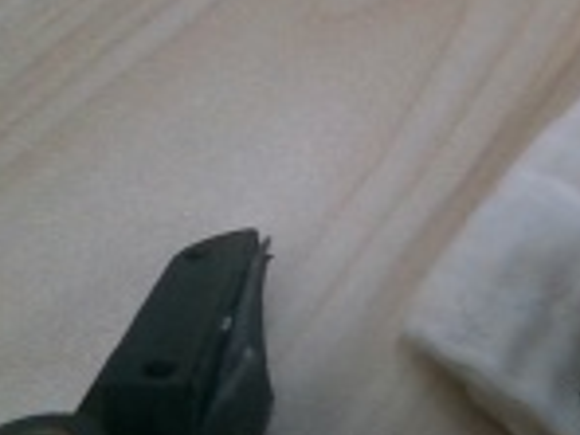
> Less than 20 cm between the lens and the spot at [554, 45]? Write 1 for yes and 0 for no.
1
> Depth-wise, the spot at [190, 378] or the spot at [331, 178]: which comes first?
spot at [190, 378]
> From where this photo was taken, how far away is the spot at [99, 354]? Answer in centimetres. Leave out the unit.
11.1
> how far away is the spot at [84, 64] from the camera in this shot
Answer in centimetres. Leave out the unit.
12.7
